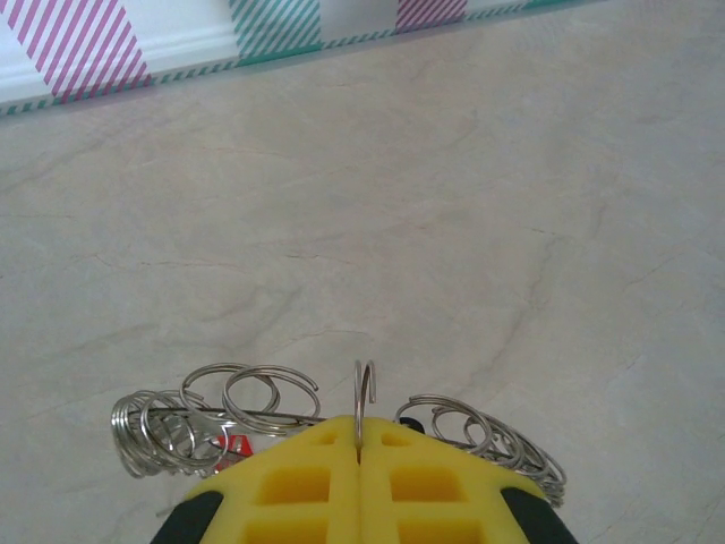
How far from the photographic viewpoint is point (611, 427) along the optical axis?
0.272 meters

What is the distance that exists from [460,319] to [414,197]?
0.108m

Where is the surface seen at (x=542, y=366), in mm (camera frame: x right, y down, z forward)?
(122, 61, 290)

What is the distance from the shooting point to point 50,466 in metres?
0.246

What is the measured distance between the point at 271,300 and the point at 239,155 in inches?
5.48

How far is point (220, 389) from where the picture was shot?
0.272 metres

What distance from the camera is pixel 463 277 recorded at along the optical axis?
0.321 meters

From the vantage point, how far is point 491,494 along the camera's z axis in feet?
0.202

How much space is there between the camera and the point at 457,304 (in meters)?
0.309

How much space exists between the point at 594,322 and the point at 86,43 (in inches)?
18.44

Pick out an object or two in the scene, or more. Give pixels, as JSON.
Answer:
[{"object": "keyring", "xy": [267, 400]}]

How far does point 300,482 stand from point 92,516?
0.230 m

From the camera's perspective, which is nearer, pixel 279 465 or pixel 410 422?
pixel 279 465

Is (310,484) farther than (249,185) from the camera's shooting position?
No

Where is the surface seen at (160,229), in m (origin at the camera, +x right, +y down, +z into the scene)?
(-0.145, -0.033, 0.329)

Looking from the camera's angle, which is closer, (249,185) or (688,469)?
(688,469)

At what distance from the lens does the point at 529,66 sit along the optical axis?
44.9 centimetres

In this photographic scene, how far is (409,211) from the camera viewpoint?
348 mm
